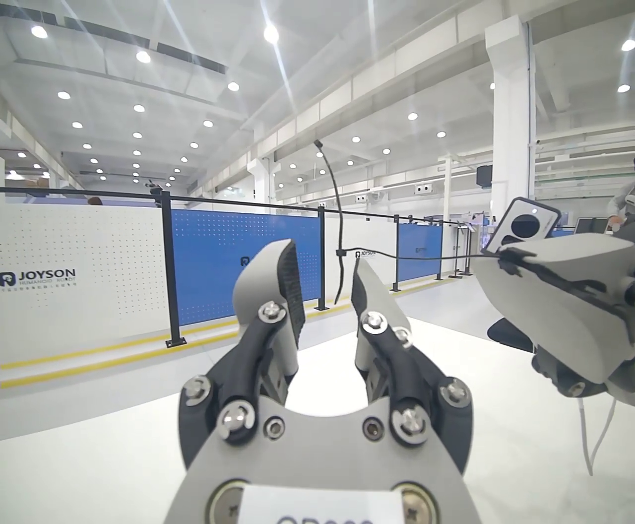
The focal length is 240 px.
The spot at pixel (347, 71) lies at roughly 4.34 metres from the camera.
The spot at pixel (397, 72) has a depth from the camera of 4.29 metres.
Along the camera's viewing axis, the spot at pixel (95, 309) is 1.54 metres out.
